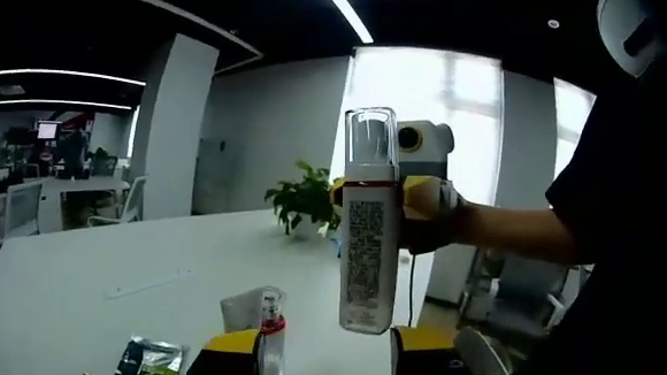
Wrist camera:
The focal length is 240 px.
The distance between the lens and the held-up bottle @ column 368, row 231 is 12 cm.
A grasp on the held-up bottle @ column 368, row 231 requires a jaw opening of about 3 cm.
